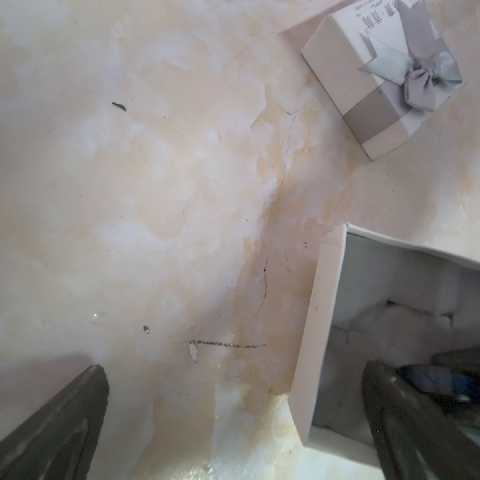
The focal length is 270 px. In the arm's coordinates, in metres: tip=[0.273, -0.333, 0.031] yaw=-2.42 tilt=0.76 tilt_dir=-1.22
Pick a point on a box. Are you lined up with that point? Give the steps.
Box: pixel (350, 39)
Spot straight below the gripper: (216, 367)
Gap right in the picture ≈ 0.061 m
Gap up in the picture ≈ 0.148 m
Picture right, in the arm's axes = (cos(yaw), sin(yaw)) = (cos(-2.42), sin(-2.42)) = (-0.751, -0.661)
Picture up, in the arm's axes = (-sin(yaw), cos(yaw)) = (0.661, -0.751)
Move = gap right × picture right + gap up × picture up = 0.061 × (-0.751, -0.661) + 0.148 × (0.661, -0.751) = (0.052, -0.151) m
Target = tip + move = (0.273, -0.333) + (0.052, -0.151) = (0.325, -0.484) m
Length of the move = √(0.052² + (-0.151)²) = 0.160 m
Lined up (within 0.02 m)? 0.160 ≥ 0.02, so no
